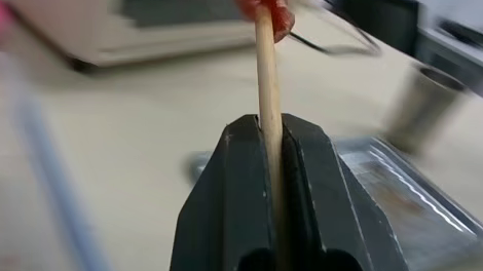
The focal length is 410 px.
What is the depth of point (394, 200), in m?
0.338
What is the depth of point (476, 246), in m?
0.332
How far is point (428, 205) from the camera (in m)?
0.347
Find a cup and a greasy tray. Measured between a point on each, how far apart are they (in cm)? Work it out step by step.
Cup: pixel (431, 93), depth: about 41.2 cm
Greasy tray: pixel (438, 234), depth: about 31.9 cm
Offset across the image: about 12.2 cm
Depth offset = 41.2 - 31.9 = 9.3 cm
Straight-line distance = sqrt(offset across the image^2 + depth offset^2) = sqrt(12.2^2 + 9.3^2) = 15.3 cm
